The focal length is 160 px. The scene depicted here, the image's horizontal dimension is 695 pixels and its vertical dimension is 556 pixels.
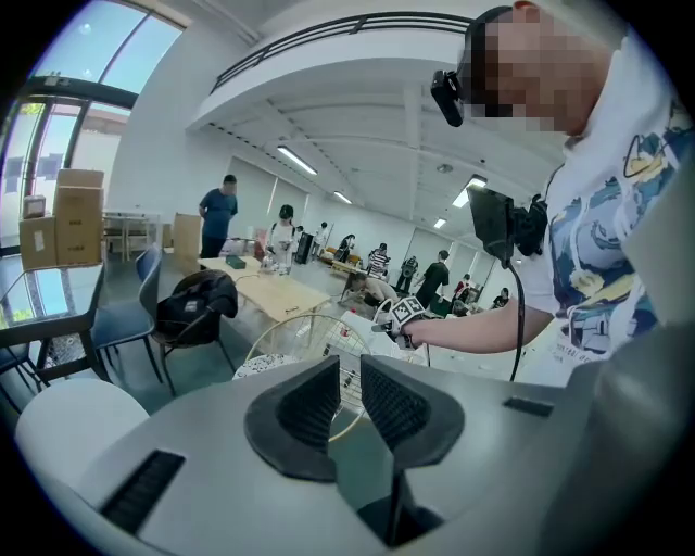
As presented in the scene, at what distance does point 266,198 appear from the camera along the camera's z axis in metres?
4.52

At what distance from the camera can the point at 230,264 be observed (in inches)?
64.18

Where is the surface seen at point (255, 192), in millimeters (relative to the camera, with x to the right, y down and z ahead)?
(-2734, -2453, 4101)

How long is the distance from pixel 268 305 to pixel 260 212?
452.6cm

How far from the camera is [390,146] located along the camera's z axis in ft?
6.23

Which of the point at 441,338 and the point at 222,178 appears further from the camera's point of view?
the point at 222,178

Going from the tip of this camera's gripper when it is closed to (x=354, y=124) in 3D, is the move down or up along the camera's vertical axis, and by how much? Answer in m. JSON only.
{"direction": "up", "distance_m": 2.185}

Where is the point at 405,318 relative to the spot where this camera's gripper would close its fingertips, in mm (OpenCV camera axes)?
(163, 76, 366)

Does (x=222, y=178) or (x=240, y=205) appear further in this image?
(x=240, y=205)

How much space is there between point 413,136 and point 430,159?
81.4 cm

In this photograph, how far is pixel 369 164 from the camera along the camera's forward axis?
293.7 cm

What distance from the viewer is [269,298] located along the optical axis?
1321mm

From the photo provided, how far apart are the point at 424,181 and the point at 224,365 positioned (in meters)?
4.07

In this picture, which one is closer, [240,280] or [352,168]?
[240,280]

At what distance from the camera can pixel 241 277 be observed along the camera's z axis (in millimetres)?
1483

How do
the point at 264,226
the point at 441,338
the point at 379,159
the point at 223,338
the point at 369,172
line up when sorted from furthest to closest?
1. the point at 264,226
2. the point at 369,172
3. the point at 379,159
4. the point at 223,338
5. the point at 441,338

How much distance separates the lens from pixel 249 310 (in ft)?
7.32

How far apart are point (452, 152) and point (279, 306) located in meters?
2.74

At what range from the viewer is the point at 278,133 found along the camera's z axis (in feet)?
7.89

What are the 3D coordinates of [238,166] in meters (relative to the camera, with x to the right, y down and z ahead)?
(-2.851, -2.829, 3.262)

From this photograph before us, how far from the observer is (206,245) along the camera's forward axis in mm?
2164

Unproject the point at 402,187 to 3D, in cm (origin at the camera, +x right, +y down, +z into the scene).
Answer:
(124.9, -210.7, 348.4)

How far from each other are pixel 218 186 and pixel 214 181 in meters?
0.16

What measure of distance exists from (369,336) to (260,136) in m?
4.27

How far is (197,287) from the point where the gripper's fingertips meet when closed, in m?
1.23

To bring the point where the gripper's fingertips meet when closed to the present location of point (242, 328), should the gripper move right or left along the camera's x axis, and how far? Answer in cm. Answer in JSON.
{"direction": "left", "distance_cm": 137.1}

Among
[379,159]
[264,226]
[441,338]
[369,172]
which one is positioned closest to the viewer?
[441,338]
